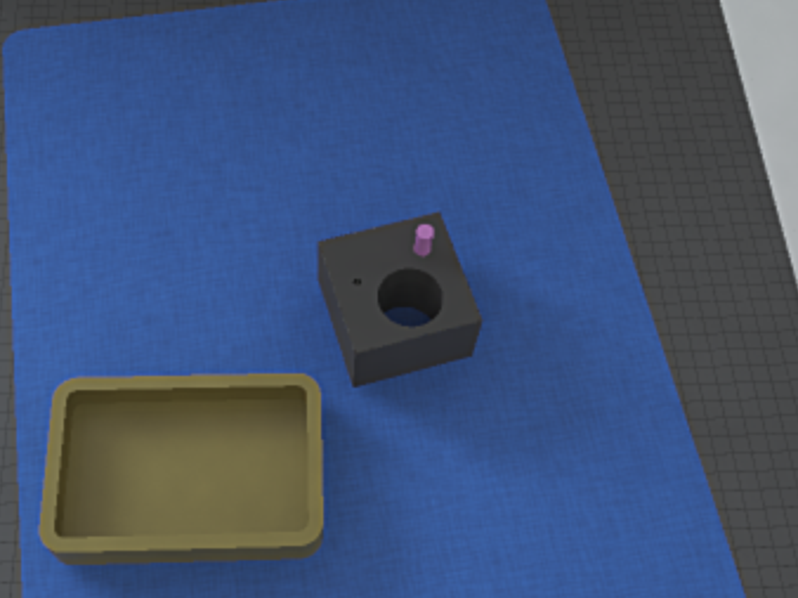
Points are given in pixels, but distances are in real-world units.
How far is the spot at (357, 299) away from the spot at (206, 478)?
14.4 centimetres
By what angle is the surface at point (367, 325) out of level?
0°
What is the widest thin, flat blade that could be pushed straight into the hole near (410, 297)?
4.1 centimetres
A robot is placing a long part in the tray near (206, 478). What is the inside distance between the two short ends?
14.7 centimetres
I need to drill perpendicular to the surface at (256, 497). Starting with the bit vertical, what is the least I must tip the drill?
0°
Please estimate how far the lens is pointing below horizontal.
62°
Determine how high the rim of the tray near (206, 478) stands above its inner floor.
2.1 centimetres
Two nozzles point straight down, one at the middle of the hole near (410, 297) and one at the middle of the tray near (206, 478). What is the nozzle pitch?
16.8 centimetres
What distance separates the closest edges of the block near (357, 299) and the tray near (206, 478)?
2.5 centimetres
